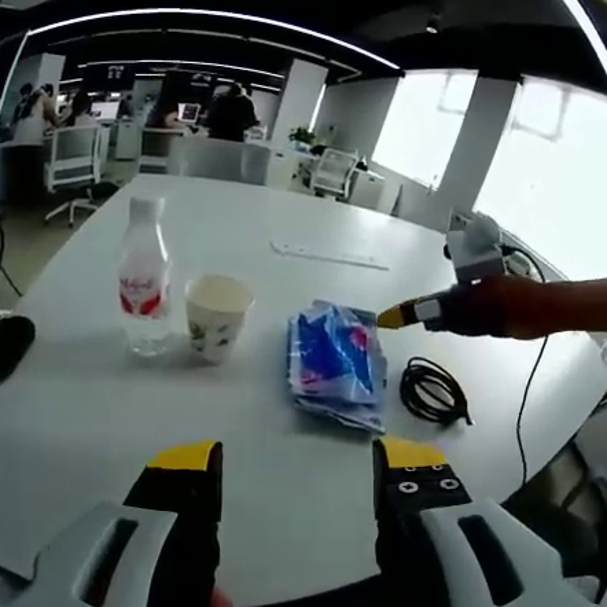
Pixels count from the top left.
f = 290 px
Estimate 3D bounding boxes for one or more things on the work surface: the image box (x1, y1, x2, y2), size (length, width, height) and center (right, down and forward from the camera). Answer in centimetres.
1. blue plastic packet: [288, 301, 386, 433]; [18.1, 13.0, 4.7]; [4.9, 6.5, 34.5] cm

